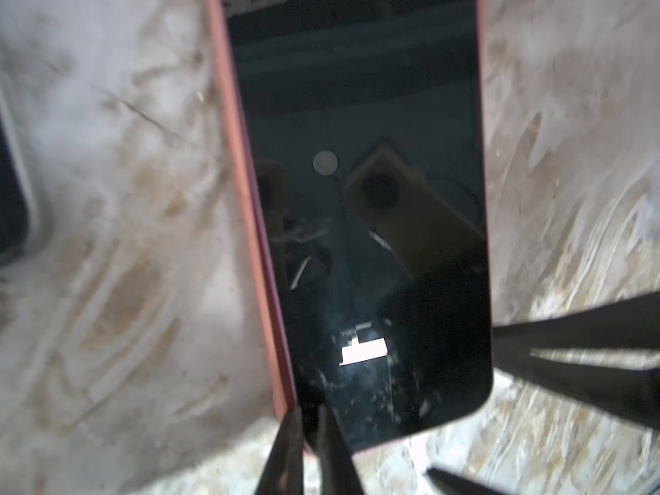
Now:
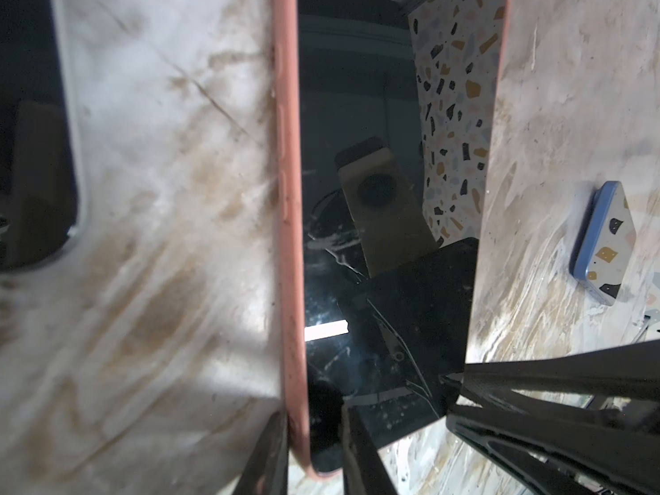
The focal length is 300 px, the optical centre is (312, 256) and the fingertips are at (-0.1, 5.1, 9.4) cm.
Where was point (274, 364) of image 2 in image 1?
[241, 345]
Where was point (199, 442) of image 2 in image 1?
[177, 412]
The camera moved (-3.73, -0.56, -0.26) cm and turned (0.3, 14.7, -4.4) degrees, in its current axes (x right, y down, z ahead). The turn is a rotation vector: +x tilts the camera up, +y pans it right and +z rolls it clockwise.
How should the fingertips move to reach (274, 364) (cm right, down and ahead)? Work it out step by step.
Same point in image 1: (241, 345)
Lens distortion: small
Corrected for the turn = (241, 345) rotated by (-0.3, -14.7, 4.4) degrees = (144, 347)
Disparity in x = 144 - 274 = -130 px
Pixels from centre = 144 - 312 = -168 px
Depth = (focal length · move right - pixels from centre · move ahead) / disparity = (300 · (-3.73) - (-168) · (-0.26)) / (-130) = (-1119 - 43.68) / (-130) = -1162.68 / (-130) = 8.9 cm
Right of the camera ≈ -1.1 cm
Down from the camera ≈ 3.0 cm
Offset = (right, down, depth) - fingertips = (-1.1, 3.0, 8.9) - (-0.1, 5.1, 9.4) = (-1.0, -2.1, -0.5) cm
If I closed now, would that point be between the fingertips? no
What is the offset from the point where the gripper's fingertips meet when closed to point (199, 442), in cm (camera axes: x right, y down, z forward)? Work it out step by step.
Same point in image 1: (177, 412)
Lens distortion: small
Corrected for the turn = (177, 412) rotated by (-0.3, -14.7, 4.4) degrees = (54, 426)
Disparity in x = 54 - 199 = -145 px
Pixels from centre = 54 - 312 = -258 px
Depth = (focal length · move right - pixels from centre · move ahead) / disparity = (300 · (-3.73) - (-258) · (-0.26)) / (-145) = (-1119 - 67.08) / (-145) = -1186.08 / (-145) = 8.2 cm
Right of the camera ≈ -3.1 cm
Down from the camera ≈ 4.7 cm
Offset = (right, down, depth) - fingertips = (-3.1, 4.7, 8.2) - (-0.1, 5.1, 9.4) = (-3.0, -0.4, -1.2) cm
If I closed now, would that point be between the fingertips? maybe
